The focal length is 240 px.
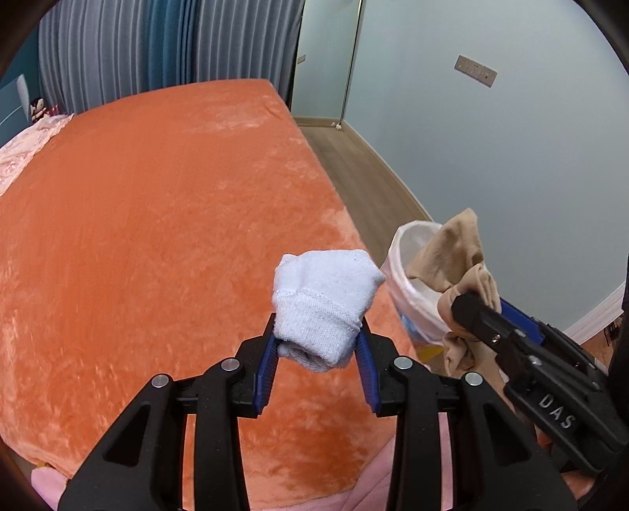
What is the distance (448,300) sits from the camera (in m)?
0.137

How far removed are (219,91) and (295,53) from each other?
96.8 centimetres

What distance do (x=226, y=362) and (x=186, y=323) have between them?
25.7 cm

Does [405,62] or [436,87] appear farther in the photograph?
[405,62]

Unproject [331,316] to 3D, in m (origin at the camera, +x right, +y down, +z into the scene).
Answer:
(0.007, 0.025, 0.099)

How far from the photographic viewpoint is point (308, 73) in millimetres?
1582

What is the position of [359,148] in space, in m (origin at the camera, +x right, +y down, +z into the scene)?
(0.346, -0.829, 1.736)

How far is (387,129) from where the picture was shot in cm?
142.2

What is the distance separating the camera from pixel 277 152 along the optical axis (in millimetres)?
587

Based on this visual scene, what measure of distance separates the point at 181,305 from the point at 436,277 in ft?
1.036

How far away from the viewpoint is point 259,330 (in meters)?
0.302

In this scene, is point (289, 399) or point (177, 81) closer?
point (289, 399)

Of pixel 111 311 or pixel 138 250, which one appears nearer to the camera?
pixel 111 311

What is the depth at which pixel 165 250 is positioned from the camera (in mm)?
350

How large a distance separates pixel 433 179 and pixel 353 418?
49.19 inches

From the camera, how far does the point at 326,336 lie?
0.319ft

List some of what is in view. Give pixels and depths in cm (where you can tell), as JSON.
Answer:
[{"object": "orange bed", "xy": [157, 236], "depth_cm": 36.4}, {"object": "rolled white sock", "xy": [324, 302], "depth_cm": 10.1}, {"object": "tan stocking", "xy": [460, 250], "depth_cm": 13.6}, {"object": "bin", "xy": [413, 283]}, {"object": "pale wall", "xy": [491, 156], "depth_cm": 78.6}]

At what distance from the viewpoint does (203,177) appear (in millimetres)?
482
